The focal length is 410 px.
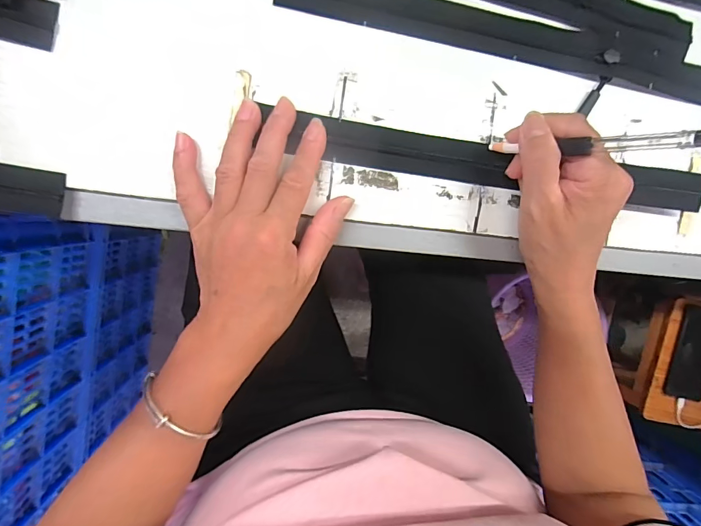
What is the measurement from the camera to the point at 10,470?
1.955 feet

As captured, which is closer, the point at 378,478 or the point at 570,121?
the point at 570,121

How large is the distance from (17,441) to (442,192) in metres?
0.66

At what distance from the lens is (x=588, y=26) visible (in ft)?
0.96

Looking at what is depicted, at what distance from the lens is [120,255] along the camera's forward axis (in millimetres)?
834

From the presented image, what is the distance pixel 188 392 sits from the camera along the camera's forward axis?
0.28 metres

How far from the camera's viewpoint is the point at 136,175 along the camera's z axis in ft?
0.95

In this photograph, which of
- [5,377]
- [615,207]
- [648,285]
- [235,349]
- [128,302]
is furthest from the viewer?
[128,302]

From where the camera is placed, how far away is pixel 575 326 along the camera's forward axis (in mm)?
280

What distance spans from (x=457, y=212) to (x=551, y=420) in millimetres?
190

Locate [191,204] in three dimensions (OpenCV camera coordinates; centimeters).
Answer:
(-10.4, -3.9, 27.6)

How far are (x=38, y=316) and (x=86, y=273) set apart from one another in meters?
0.11

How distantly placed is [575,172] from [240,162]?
214 mm

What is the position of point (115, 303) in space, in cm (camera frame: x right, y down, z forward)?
(-45.6, 7.7, 83.6)

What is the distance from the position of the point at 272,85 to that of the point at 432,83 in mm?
116

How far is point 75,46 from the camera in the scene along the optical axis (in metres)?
0.27

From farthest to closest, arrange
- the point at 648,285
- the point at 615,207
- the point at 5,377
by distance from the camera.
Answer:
1. the point at 648,285
2. the point at 5,377
3. the point at 615,207

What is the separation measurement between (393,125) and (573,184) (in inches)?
5.15

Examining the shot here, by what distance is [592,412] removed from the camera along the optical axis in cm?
30.9

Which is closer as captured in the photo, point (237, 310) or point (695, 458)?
point (237, 310)

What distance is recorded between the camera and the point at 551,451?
13.33 inches

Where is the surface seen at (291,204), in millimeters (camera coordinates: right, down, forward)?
(-38, -39, 268)
